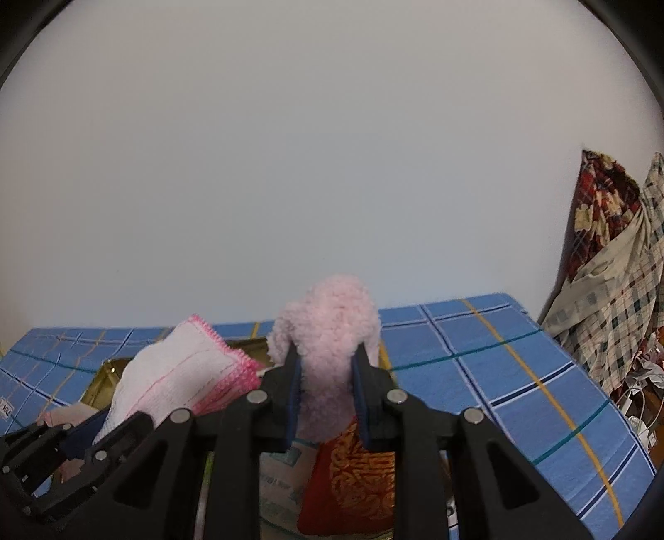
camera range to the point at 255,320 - 33.1 cm
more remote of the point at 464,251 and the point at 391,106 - the point at 464,251
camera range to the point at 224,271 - 29.6 cm
